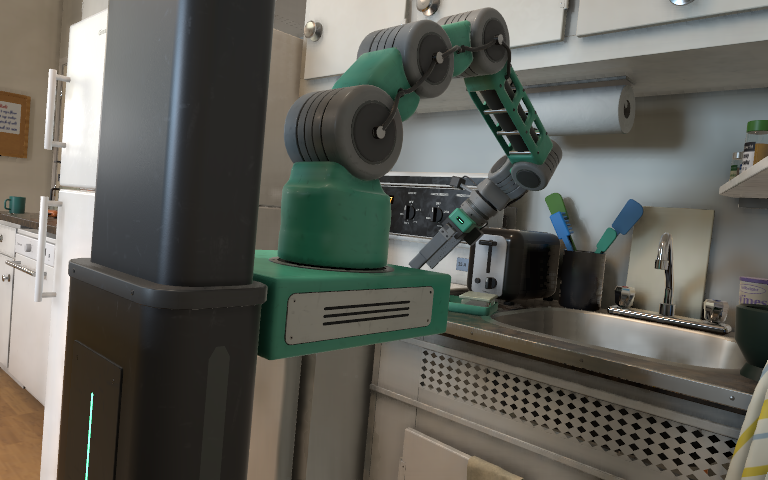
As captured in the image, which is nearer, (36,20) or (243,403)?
(243,403)

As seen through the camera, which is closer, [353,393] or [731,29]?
[731,29]

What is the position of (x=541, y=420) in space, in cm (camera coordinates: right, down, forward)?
(26.2, 30.1, 92.1)

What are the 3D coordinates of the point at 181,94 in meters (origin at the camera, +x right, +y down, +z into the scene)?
(-0.169, -0.121, 0.461)

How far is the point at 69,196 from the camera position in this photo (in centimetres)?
176.7

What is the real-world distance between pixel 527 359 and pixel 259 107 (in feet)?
2.145

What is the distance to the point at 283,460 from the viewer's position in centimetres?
108.6

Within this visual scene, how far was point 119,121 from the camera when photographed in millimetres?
535

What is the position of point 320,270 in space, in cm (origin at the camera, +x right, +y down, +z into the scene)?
(-7.3, 3.5, 63.6)

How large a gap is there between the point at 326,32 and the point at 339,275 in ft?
4.050

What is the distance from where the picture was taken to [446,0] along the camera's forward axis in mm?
1347

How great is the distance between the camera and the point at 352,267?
0.658 metres

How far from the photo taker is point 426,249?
1135 millimetres

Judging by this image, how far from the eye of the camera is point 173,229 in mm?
465

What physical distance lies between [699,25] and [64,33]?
4.542 m

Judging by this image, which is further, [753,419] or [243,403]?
[753,419]

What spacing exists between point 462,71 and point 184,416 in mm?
605

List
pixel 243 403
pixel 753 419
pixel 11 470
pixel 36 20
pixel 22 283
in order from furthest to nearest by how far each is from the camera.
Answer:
pixel 36 20, pixel 22 283, pixel 11 470, pixel 753 419, pixel 243 403

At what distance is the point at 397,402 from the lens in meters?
1.136

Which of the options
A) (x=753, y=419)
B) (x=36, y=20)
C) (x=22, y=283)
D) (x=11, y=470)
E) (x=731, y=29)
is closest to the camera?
(x=753, y=419)

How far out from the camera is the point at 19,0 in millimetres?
4032

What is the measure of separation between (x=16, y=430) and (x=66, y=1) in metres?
3.273

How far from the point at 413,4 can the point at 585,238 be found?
0.757m
